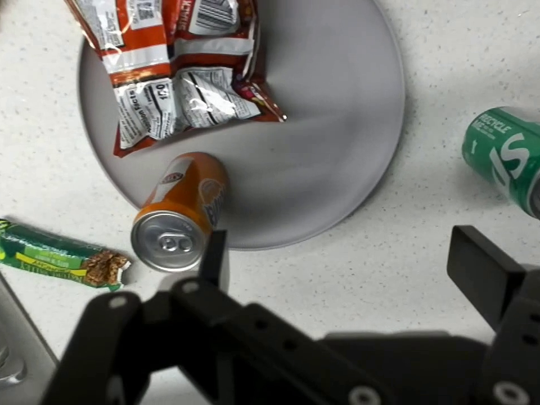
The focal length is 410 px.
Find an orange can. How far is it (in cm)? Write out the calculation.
Location: (196, 180)
Endpoints: (148, 197), (215, 226)
Size in the image = sqrt((215 - 148)**2 + (226 - 197)**2) = 73 px
Actual size ~ 5.2 cm
Depth = focal length * actual size / size in the image = 410 * 5.2 / 73 = 29.2 cm
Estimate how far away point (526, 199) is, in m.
0.262
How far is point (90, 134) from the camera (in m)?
0.360
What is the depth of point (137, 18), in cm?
26.3
